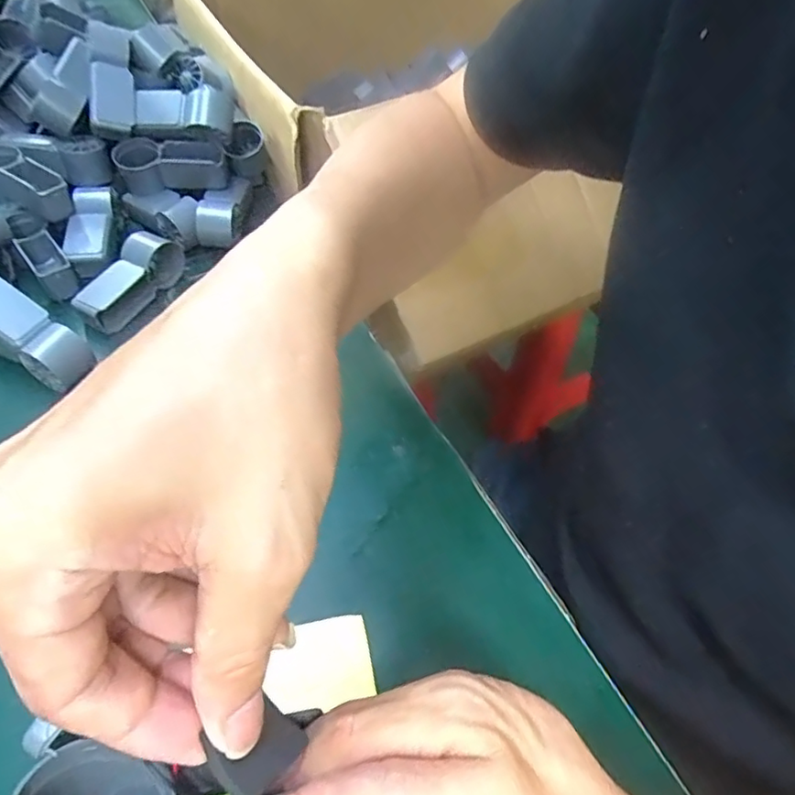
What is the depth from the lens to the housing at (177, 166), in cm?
51.8
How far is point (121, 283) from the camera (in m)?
0.451
